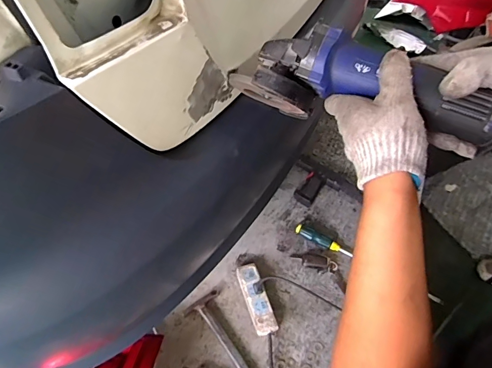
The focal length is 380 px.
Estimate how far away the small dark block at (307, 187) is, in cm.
116.0
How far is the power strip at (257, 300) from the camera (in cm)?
93.8
